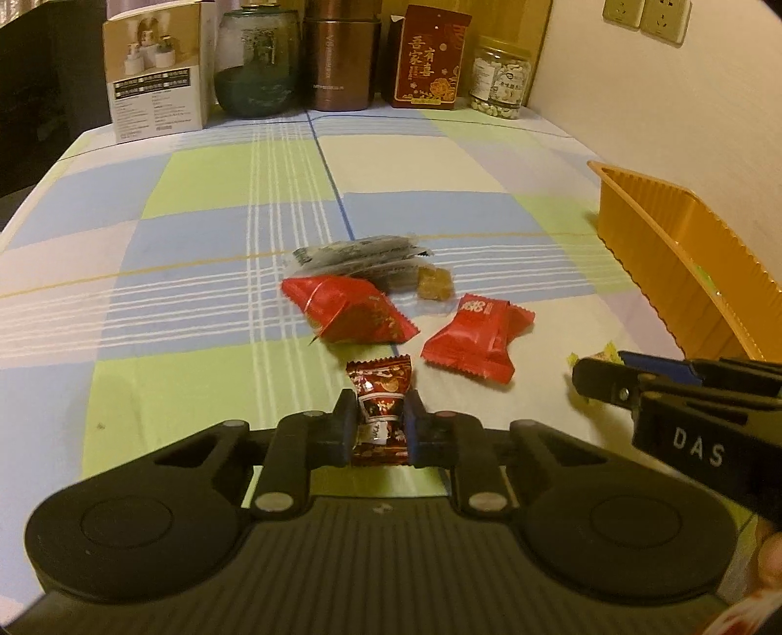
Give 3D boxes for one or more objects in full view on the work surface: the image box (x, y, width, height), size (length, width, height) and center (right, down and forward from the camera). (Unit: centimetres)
- red wrapped candy: [282, 275, 137, 68]; [7.2, 3.1, 3.4]; [-2.0, 0.2, 18.7] cm
- red wrapped candy: [421, 294, 114, 90]; [6.3, 4.6, 2.5]; [5.2, 0.9, 19.8] cm

